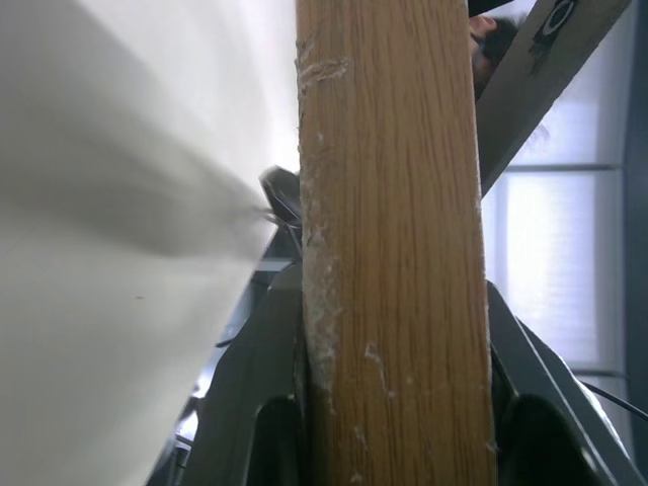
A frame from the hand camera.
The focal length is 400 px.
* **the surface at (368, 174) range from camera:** 6.3 centimetres
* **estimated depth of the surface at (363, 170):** 6.3 centimetres
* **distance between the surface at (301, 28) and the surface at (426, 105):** 2.6 centimetres
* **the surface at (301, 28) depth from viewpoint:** 6.8 centimetres
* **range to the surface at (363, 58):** 6.5 centimetres
